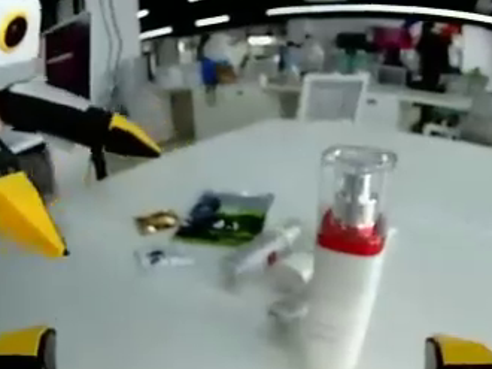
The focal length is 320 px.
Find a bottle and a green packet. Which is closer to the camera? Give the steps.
Bottle: pixel (352, 229), depth ≈ 15.7 cm
Green packet: pixel (224, 220), depth ≈ 44.4 cm
Comparison: 15.7 < 44.4
Answer: bottle
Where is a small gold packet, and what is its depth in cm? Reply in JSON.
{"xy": [154, 221], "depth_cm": 45.5}
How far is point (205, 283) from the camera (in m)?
0.33
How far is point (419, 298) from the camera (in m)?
0.27
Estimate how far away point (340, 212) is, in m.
0.16
